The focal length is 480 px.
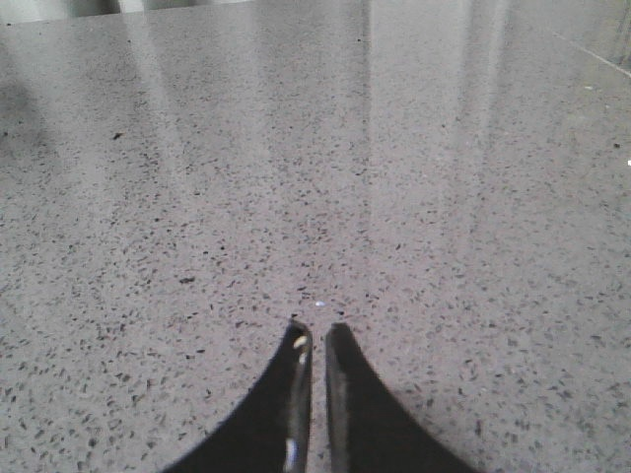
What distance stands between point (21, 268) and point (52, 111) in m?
0.18

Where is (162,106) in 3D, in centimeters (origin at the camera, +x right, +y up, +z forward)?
(-11.3, 8.6, 34.9)

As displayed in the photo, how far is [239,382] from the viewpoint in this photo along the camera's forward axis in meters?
0.16

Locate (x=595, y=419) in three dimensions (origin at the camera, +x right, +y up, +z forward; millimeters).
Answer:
(81, -57, 143)

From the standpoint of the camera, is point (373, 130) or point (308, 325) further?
point (373, 130)

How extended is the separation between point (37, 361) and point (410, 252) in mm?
147

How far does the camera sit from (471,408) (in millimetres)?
148

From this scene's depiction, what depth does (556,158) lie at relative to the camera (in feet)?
0.85

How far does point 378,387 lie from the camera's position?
8.4 cm

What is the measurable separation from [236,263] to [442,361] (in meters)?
0.09

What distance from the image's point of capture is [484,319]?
0.17 metres

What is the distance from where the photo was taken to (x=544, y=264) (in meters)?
0.20

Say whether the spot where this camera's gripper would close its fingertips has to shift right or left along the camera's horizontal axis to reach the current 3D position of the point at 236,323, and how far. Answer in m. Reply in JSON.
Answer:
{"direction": "left", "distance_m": 0.032}

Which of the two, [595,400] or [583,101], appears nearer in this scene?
[595,400]

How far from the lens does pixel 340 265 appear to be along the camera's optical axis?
0.20 m

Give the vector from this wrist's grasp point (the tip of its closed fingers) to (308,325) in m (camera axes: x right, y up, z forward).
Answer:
(-0.005, -0.005, 0.060)

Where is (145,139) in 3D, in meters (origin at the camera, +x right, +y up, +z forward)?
(-0.110, 0.055, 0.307)

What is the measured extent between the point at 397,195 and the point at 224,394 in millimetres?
130

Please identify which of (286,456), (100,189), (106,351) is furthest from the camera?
(100,189)

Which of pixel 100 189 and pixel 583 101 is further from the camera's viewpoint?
pixel 583 101

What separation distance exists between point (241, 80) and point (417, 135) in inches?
6.42

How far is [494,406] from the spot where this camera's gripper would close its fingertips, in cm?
6.5

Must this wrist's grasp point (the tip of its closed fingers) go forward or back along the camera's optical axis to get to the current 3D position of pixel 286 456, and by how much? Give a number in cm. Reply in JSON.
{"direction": "back", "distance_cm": 5.3}

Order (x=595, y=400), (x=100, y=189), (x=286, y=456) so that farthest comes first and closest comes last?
(x=100, y=189)
(x=595, y=400)
(x=286, y=456)

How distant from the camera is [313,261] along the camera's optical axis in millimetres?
205

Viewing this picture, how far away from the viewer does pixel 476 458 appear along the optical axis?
0.446 ft

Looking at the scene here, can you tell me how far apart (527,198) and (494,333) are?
90 mm
